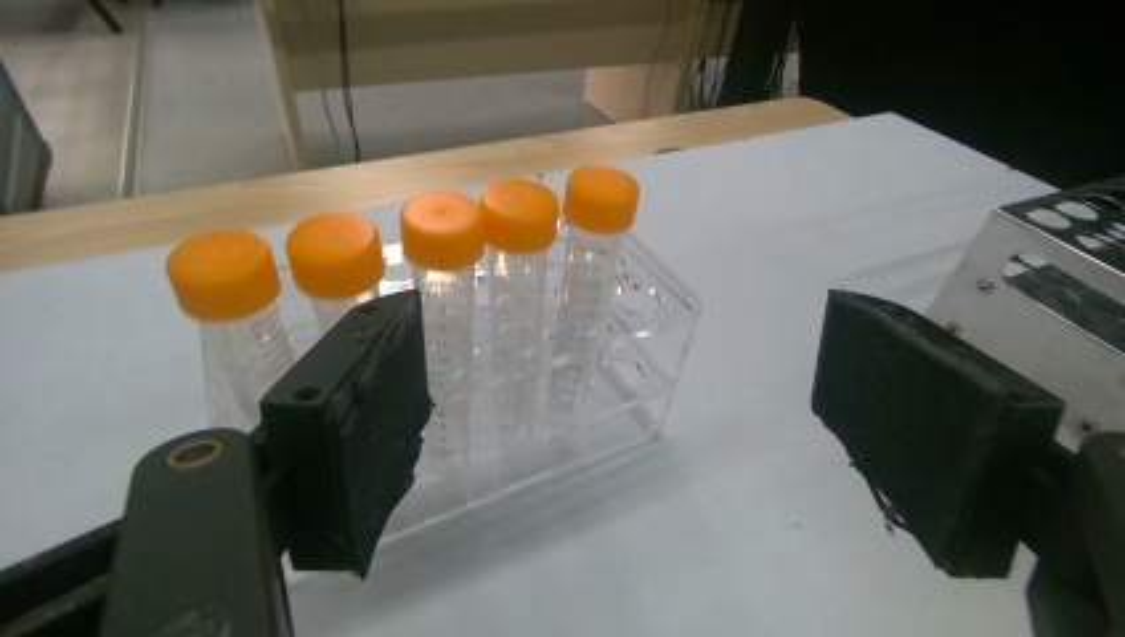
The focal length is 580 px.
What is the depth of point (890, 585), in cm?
20.6
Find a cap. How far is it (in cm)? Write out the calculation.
Location: (332, 245)
Edge pixels: (291, 261), (381, 250)
Size in pixels = sqrt((381 - 291)^2 + (261 - 250)^2) = 91 px
True size ≈ 1.9 cm
Distance = focal length * true size / size in pixels = 580 * 1.9 / 91 = 12.1 cm
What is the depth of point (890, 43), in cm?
116.6
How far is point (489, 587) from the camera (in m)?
0.20
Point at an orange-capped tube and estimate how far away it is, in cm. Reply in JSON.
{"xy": [221, 269], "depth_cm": 12.1}
